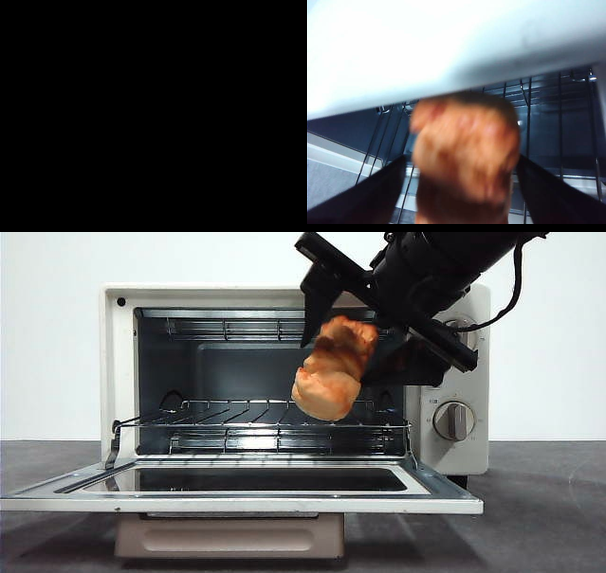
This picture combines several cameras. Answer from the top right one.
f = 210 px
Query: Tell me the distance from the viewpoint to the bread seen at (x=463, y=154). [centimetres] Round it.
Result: 10 cm.
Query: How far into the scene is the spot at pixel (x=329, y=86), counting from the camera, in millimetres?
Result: 88 mm.
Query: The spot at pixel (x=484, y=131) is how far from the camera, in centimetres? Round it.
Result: 9 cm.
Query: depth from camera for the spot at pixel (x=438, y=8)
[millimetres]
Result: 59 mm.
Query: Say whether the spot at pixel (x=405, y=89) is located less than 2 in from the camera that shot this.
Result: Nope.
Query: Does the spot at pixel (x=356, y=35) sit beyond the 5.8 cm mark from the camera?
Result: Yep.
